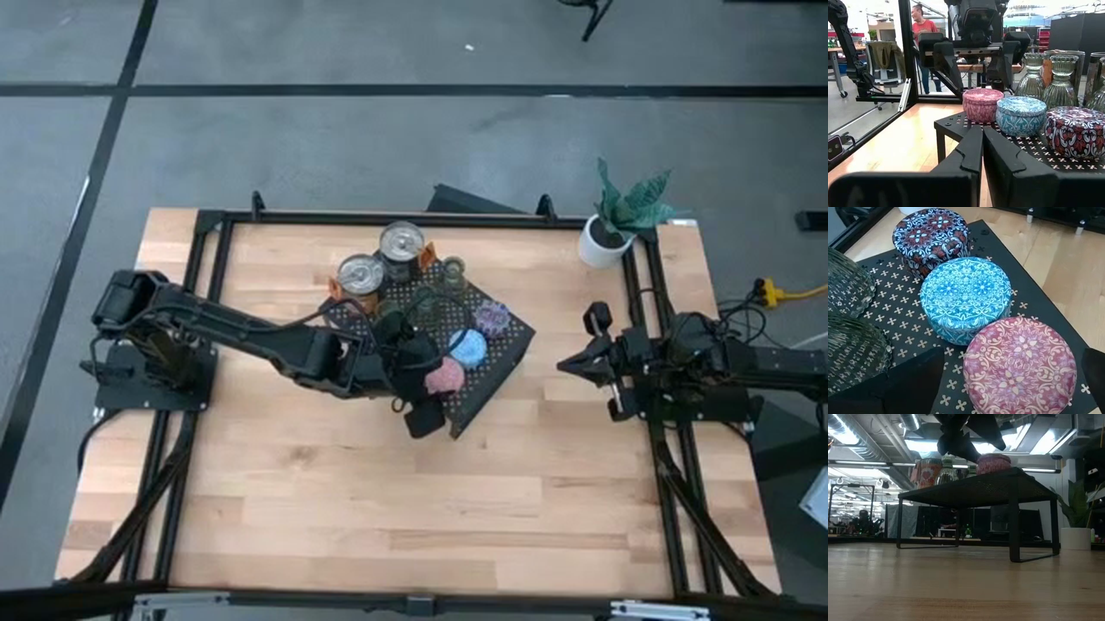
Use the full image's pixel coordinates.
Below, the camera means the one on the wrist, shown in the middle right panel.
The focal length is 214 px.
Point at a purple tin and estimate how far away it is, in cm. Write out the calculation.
Pixel: (931, 235)
Edge pixels: (901, 254), (965, 221)
Apparent size = sqrt((965 - 901)^2 + (254 - 221)^2) = 72 px
True size: about 5.9 cm
Distance = focal length * true size / apparent size = 214 * 5.9 / 72 = 17.5 cm
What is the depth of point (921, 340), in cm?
16.9
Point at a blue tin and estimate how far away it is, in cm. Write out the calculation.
Pixel: (965, 296)
Edge pixels: (929, 321), (1002, 270)
Apparent size = sqrt((1002 - 929)^2 + (321 - 270)^2) = 89 px
True size: about 6.2 cm
Distance = focal length * true size / apparent size = 214 * 6.2 / 89 = 14.9 cm
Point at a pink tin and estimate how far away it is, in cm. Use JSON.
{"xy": [1020, 371], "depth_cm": 11.5}
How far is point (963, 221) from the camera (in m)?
0.178
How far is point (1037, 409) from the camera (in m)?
0.106
